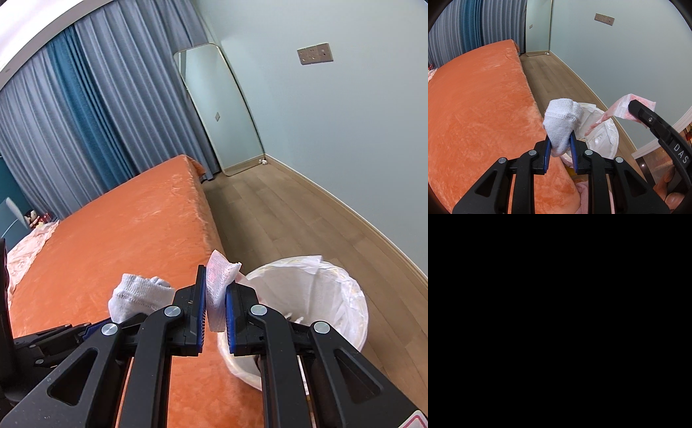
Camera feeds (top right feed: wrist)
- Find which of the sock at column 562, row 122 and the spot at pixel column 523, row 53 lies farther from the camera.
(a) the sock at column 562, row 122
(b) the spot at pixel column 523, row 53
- b
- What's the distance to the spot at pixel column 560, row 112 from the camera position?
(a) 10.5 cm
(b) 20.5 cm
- a
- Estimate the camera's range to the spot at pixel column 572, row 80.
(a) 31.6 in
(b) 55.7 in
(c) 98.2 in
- b
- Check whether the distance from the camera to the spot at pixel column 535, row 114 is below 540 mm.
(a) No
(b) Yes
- b
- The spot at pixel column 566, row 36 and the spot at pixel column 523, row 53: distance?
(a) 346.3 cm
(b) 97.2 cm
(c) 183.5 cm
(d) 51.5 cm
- b
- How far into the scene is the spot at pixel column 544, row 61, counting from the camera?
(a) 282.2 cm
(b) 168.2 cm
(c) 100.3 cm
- b
